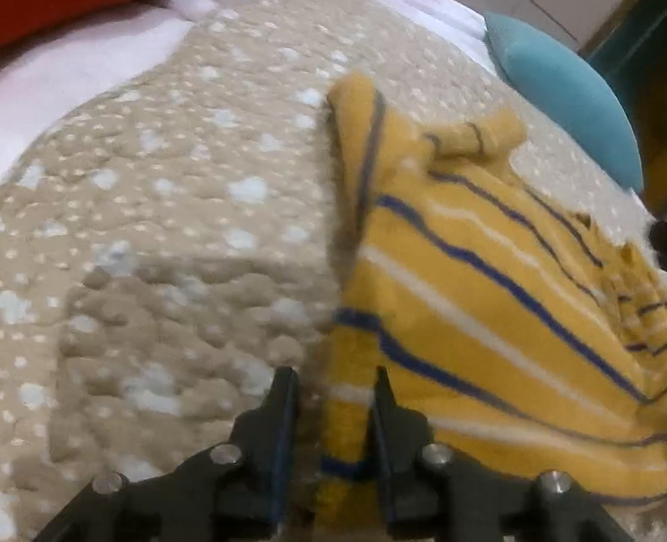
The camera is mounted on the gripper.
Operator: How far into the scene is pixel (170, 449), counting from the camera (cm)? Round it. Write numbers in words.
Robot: Ten centimetres
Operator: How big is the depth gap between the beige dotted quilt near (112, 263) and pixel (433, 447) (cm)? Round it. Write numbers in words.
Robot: Four centimetres
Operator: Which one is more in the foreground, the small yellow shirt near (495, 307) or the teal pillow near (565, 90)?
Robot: The small yellow shirt
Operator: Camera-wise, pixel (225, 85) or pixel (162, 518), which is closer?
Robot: Pixel (162, 518)
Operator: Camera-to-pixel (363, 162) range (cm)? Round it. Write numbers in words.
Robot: Seventeen centimetres
